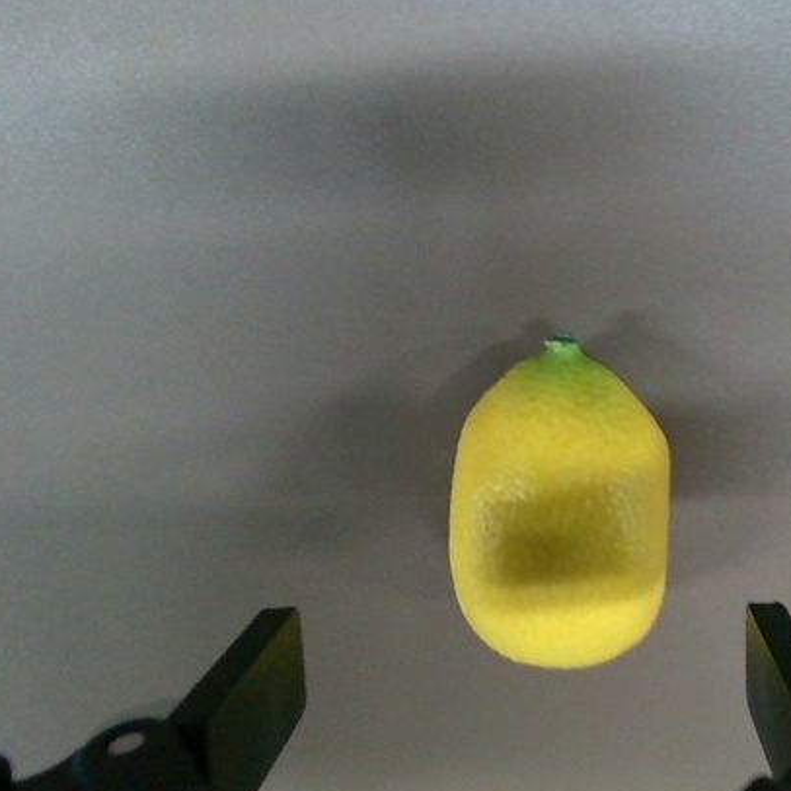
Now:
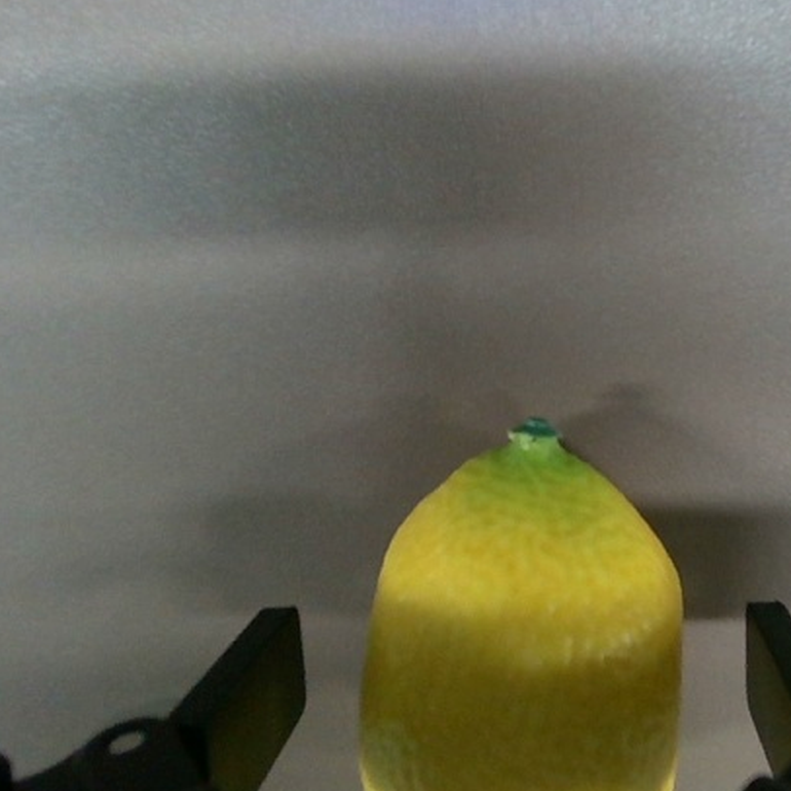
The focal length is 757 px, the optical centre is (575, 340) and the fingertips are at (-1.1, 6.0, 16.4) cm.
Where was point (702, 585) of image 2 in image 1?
[692, 462]
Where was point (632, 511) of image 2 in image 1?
[634, 398]
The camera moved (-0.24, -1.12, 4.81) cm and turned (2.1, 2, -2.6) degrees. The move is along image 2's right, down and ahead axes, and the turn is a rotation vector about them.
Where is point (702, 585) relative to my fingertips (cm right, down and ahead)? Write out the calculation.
In image 1: (692, 462)
Lens distortion: small
Without the rotation = (692, 462) rotated by (-2.1, -2, 2.6) degrees = (659, 495)
Disparity in y = 495 - 585 = -90 px
Pixels from centre = 495 - 340 = 155 px
Depth = (focal length · move down - pixels from centre · move ahead) / disparity = (757 · (-1.12) - 155 · 4.81) / (-90) = (-847.84 - 745.55) / (-90) = -1593.39 / (-90) = 17.7 cm
Right of the camera = (x - centre x) · depth / focal length = (702 - 575) · 17.7 / 757 = 3.0 cm
Down from the camera = (y - centre y) · depth / focal length = (585 - 340) · 17.7 / 757 = 5.7 cm
Offset = (right, down, depth) - fingertips = (3.0, 5.7, 17.7) - (-1.1, 6.0, 16.4) = (4.1, -0.3, 1.3) cm
Between the fingers? maybe
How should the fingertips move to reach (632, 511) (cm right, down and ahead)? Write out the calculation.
In image 1: (634, 398)
Lens distortion: small
Without the rotation = (634, 398) rotated by (-2.1, -2, 2.6) degrees = (604, 428)
Disparity in y = 428 - 511 = -83 px
Pixels from centre = 428 - 340 = 88 px
Depth = (focal length · move down - pixels from centre · move ahead) / disparity = (757 · (-1.12) - 88 · 4.81) / (-83) = (-847.84 - 423.28) / (-83) = -1271.12 / (-83) = 15.3 cm
Right of the camera = (x - centre x) · depth / focal length = (632 - 575) · 15.3 / 757 = 1.2 cm
Down from the camera = (y - centre y) · depth / focal length = (511 - 340) · 15.3 / 757 = 3.5 cm
Offset = (right, down, depth) - fingertips = (1.2, 3.5, 15.3) - (-1.1, 6.0, 16.4) = (2.3, -2.5, -1.1) cm
Between the fingers? no
